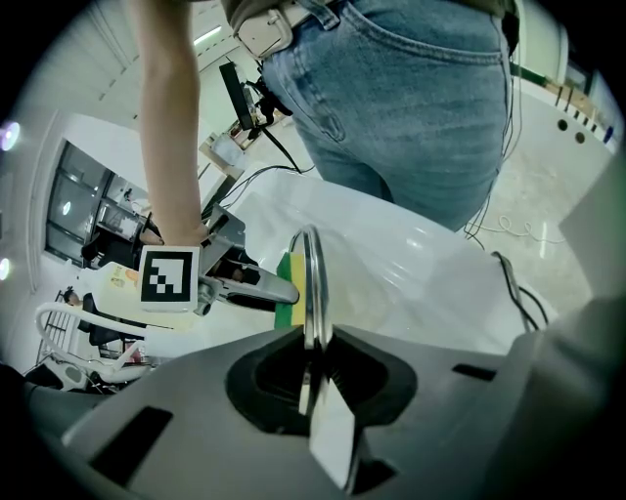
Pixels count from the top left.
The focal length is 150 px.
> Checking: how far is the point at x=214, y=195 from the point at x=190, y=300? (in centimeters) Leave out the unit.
72
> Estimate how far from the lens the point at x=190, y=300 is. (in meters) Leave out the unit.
0.11
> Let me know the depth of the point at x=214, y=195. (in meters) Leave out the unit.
0.63
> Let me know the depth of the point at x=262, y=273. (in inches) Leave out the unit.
6
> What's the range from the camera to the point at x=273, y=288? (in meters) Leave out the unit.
0.16
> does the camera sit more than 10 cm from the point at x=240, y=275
Yep
